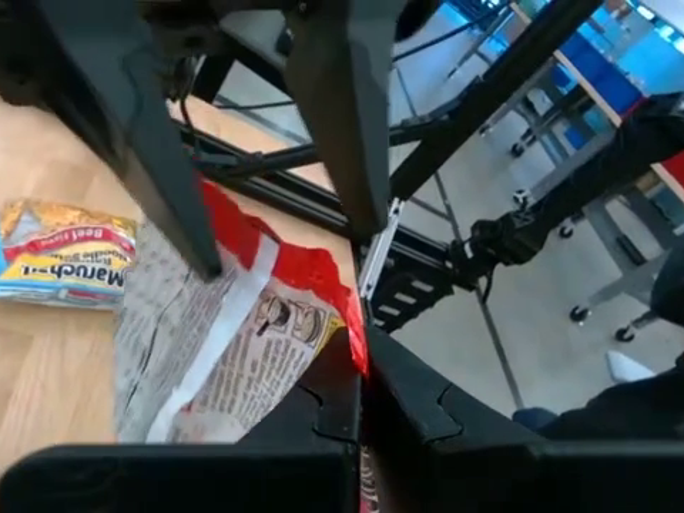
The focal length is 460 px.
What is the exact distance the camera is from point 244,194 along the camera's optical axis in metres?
0.64

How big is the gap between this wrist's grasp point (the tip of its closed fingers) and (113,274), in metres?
0.35

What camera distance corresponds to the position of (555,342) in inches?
117.79

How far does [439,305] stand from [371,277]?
1.84 metres

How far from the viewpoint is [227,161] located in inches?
23.98

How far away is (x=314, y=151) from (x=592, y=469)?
1.942 ft

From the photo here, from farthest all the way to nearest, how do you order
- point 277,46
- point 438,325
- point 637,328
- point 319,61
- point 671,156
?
point 637,328 → point 438,325 → point 277,46 → point 671,156 → point 319,61

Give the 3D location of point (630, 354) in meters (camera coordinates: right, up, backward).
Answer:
(2.141, -0.729, -3.559)

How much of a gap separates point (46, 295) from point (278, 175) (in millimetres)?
391

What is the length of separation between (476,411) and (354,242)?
670 mm

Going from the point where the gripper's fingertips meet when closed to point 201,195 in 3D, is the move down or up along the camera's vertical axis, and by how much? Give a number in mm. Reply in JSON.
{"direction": "up", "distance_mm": 34}

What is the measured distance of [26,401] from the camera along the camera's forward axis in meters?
0.33

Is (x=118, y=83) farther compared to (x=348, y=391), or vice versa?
(x=118, y=83)

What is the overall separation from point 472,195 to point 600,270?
156.7cm

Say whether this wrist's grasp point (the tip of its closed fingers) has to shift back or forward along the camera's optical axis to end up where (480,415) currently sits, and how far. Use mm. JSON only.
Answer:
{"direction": "back", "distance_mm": 45}

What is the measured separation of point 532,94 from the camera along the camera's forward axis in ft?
16.05

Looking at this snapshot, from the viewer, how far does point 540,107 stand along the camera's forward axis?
4.85m

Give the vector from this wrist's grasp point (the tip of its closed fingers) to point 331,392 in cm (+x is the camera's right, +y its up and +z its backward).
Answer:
(-0.4, -0.1, 3.8)

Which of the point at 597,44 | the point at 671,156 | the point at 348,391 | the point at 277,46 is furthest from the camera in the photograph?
the point at 597,44

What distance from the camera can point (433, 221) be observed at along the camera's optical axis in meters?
2.99

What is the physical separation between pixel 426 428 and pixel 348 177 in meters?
0.09

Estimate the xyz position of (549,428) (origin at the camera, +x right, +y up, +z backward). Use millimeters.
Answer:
(473, -394, -1082)

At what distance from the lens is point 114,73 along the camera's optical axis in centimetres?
9.3

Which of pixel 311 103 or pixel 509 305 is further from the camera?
pixel 509 305

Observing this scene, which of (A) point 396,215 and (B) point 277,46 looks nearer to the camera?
(A) point 396,215

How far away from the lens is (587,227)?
478.9 cm

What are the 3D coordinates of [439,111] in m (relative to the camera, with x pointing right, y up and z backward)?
(0.122, 0.183, -0.595)
